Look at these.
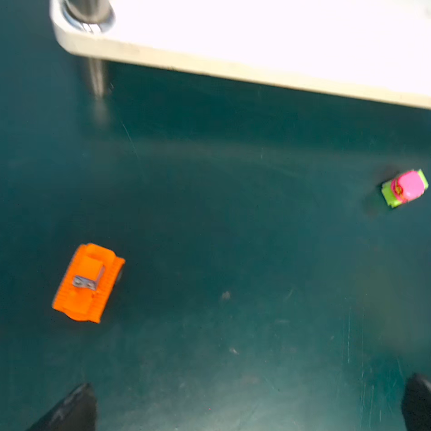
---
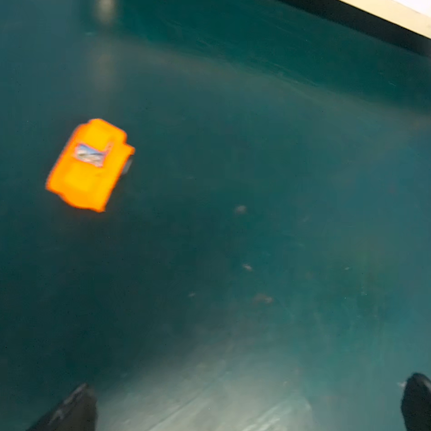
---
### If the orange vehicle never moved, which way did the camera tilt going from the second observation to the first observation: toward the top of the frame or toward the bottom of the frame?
Toward the top of the frame

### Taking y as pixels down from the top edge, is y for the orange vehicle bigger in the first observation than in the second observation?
Yes

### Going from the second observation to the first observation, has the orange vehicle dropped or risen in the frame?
Dropped

